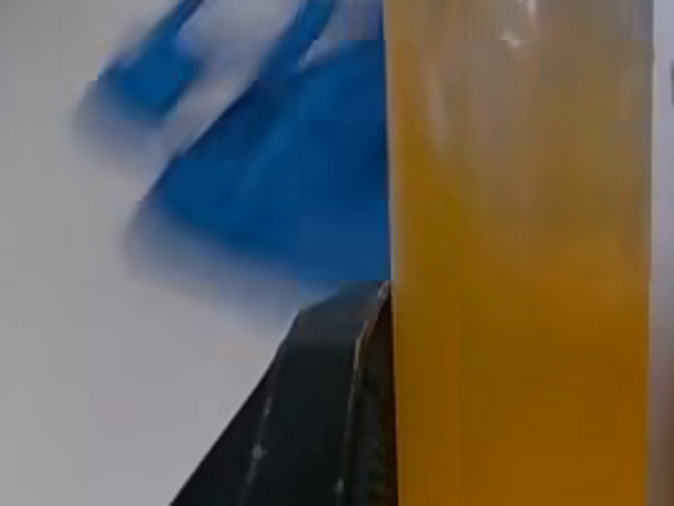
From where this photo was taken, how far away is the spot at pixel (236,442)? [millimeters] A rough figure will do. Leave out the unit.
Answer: 71
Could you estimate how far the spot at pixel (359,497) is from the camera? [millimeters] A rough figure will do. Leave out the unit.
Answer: 67
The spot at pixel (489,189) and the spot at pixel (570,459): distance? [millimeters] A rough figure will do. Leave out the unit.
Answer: 23
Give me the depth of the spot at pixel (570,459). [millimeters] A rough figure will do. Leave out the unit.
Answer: 79
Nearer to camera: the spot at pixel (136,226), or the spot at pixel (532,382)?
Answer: spot at pixel (532,382)
